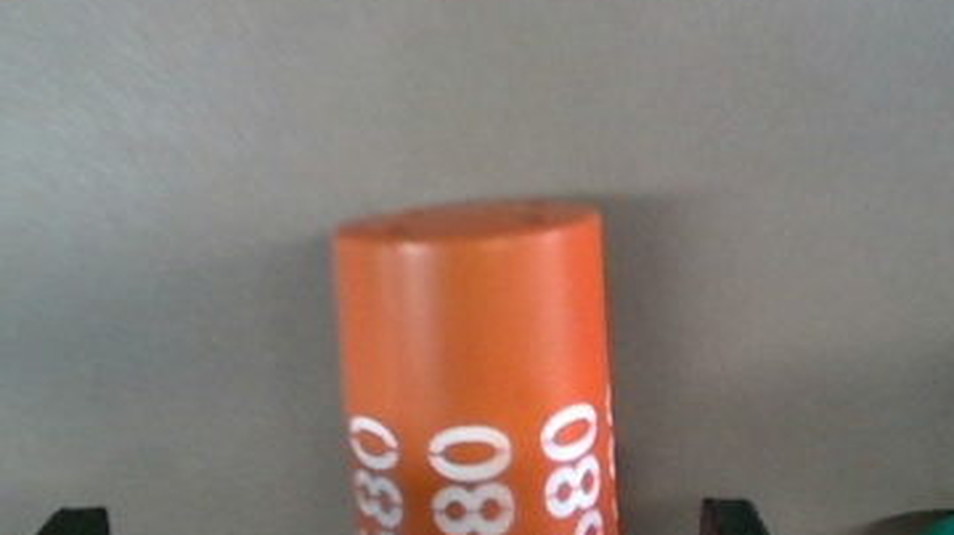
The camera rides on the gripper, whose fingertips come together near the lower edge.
The planar move that aligns the end effector with the orange cylinder is 1 centimeter right and 1 centimeter up.
